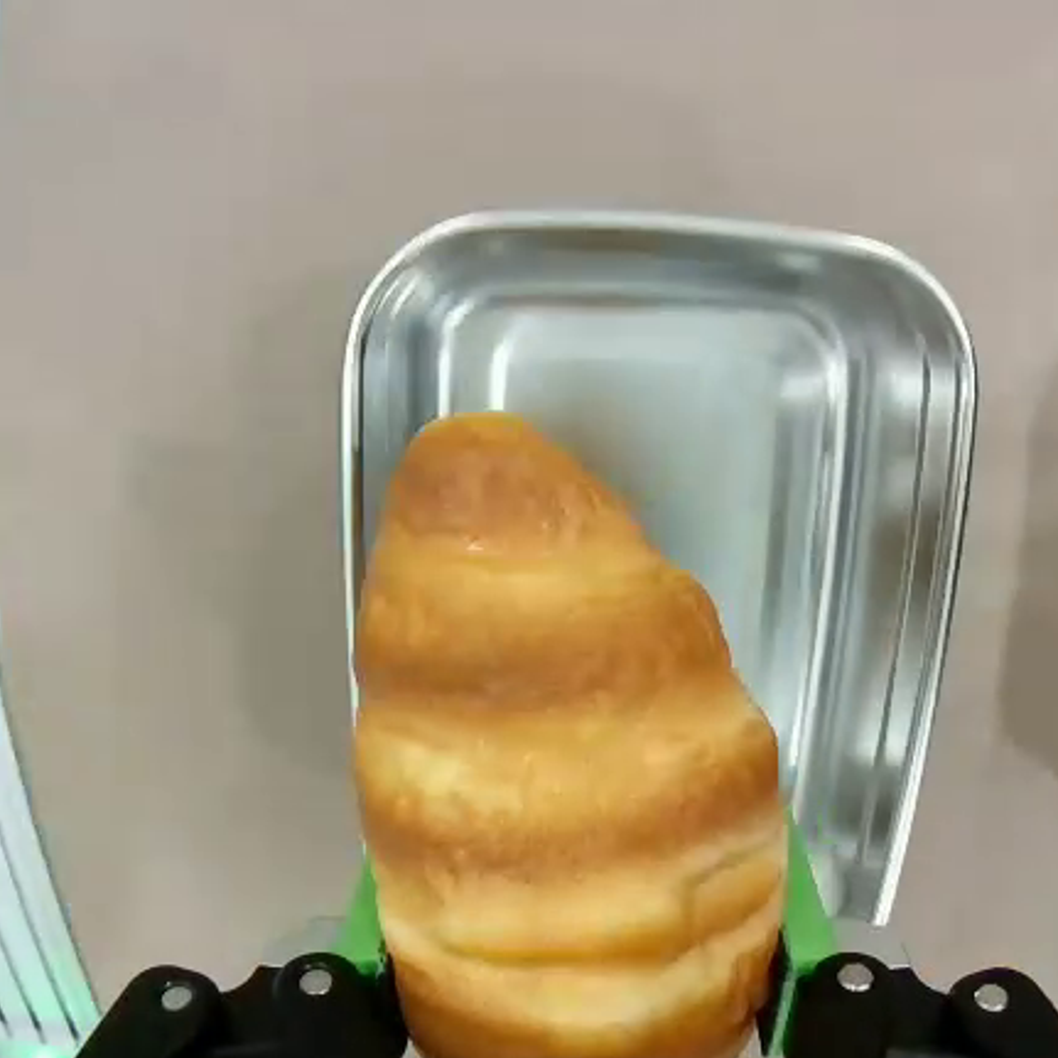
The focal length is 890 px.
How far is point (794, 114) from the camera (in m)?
0.200
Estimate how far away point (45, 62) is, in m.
0.182
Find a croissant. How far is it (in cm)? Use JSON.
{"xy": [563, 786], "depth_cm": 9.2}
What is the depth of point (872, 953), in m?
0.104
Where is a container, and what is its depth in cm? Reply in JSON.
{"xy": [877, 565], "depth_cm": 20.8}
